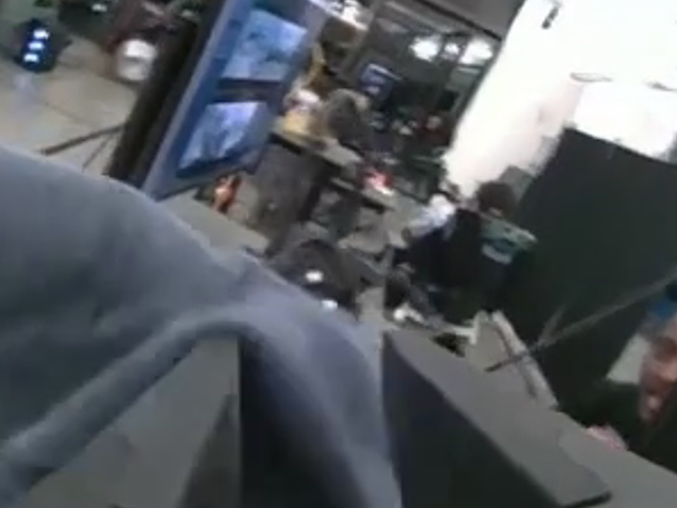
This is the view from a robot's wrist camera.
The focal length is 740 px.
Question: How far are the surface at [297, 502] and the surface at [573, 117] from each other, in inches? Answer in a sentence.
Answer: The straight-line distance between the surface at [297, 502] and the surface at [573, 117] is 219.6 in.

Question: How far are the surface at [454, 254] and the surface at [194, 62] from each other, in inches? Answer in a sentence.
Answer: The straight-line distance between the surface at [454, 254] and the surface at [194, 62] is 115.9 in.

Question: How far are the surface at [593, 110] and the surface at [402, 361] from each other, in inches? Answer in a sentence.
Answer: The straight-line distance between the surface at [593, 110] and the surface at [402, 361] is 220.7 in.

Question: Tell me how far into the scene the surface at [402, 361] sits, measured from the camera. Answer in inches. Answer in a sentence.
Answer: Seen from the camera, the surface at [402, 361] lies at a depth of 3.8 in.

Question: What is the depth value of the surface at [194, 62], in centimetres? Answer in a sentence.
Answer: The distance between the lens and the surface at [194, 62] is 110.1 cm.

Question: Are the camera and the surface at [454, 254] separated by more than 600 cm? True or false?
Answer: false

